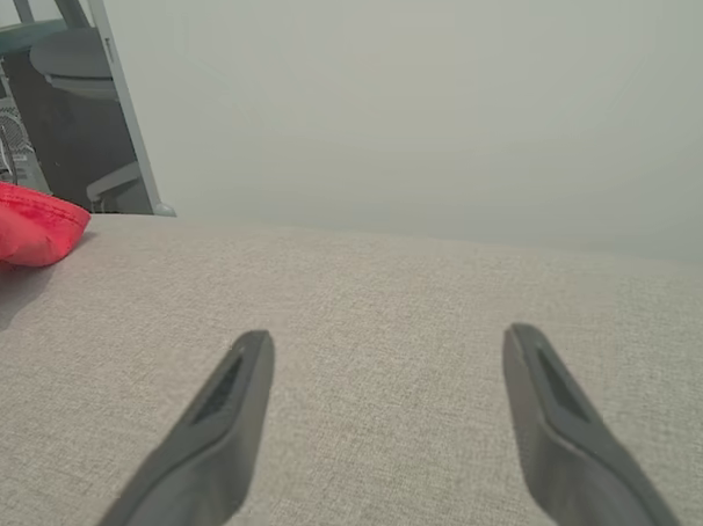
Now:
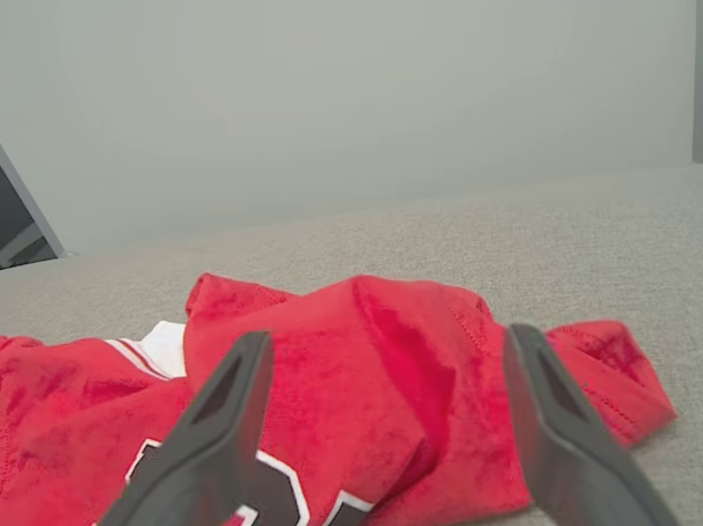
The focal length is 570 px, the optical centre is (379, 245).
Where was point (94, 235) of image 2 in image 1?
[191, 195]
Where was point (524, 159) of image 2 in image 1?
[652, 223]
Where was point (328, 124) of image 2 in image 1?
[455, 141]
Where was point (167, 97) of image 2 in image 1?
[300, 78]
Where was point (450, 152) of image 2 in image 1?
[575, 198]
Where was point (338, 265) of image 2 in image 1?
[476, 306]
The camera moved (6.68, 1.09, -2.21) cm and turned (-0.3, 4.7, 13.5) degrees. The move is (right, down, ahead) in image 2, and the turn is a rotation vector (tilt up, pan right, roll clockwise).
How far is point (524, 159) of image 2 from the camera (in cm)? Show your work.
Match in image 1: (652, 223)
Lens distortion: small
Corrected for the turn = (652, 223) rotated by (0.3, -4.7, -13.5) degrees = (585, 165)
Shift in x = 585 - 524 = 61 px
Pixels from centre = 585 - 379 = 206 px
Depth = (focal length * move right - pixels from centre * move ahead) / shift = (570 * 6.68 - 206 * (-2.21)) / 61 = (3807.6 - (-455.26)) / 61 = 4262.86 / 61 = 69.9 cm
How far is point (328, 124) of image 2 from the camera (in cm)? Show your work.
Match in image 1: (455, 141)
Lens distortion: small
Corrected for the turn = (455, 141) rotated by (0.3, -4.7, -13.5) degrees = (382, 129)
Shift in x = 382 - 328 = 54 px
Pixels from centre = 382 - 379 = 3 px
Depth = (focal length * move right - pixels from centre * move ahead) / shift = (570 * 6.68 - 3 * (-2.21)) / 54 = (3807.6 - (-6.63)) / 54 = 3814.23 / 54 = 70.6 cm
